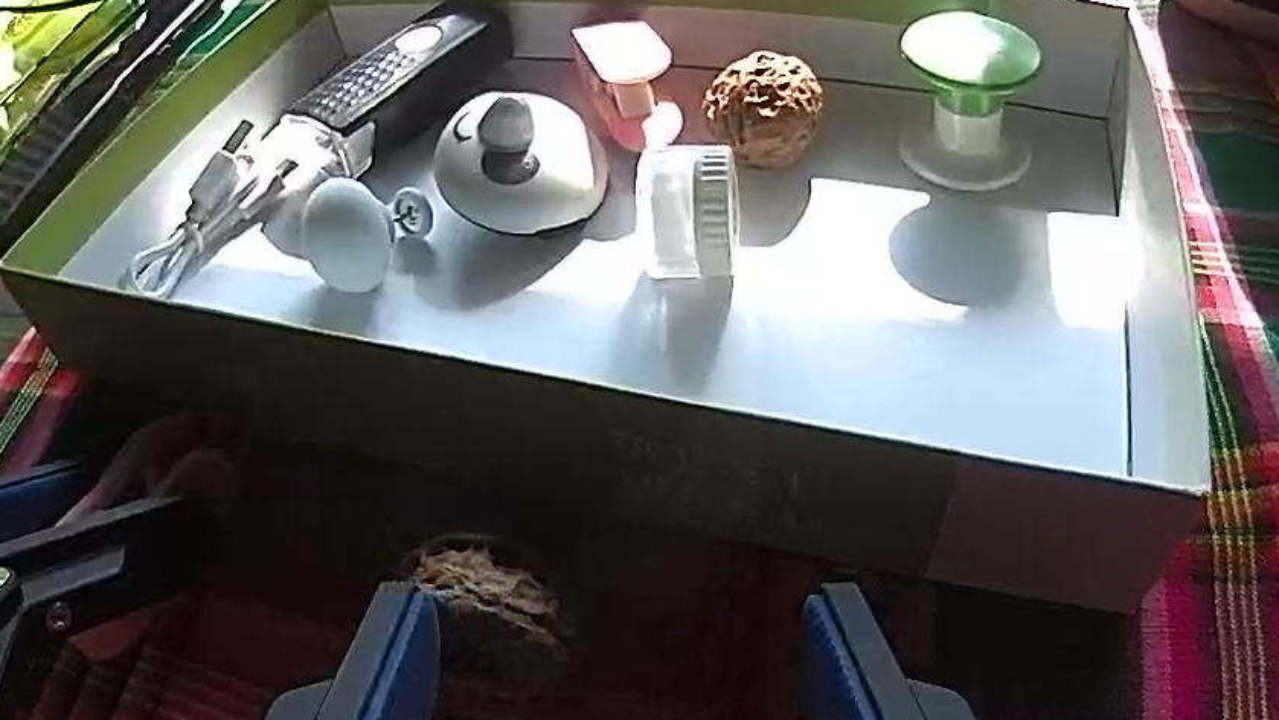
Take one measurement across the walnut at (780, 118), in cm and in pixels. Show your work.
Actual size: about 2.6 cm
Opposite edges: (731, 66), (808, 148)
Size in the image = sqrt((808 - 731)^2 + (148 - 66)^2) = 112 px
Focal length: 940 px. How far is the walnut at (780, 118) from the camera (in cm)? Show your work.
Depth = focal length * actual size / size in the image = 940 * 2.6 / 112 = 21.8 cm
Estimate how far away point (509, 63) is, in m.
0.268
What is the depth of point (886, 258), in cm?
19.5
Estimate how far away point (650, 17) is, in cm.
24.7
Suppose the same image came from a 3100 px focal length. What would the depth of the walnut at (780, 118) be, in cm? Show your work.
Depth = focal length * actual size / size in the image = 3100 * 2.6 / 112 = 72.0 cm
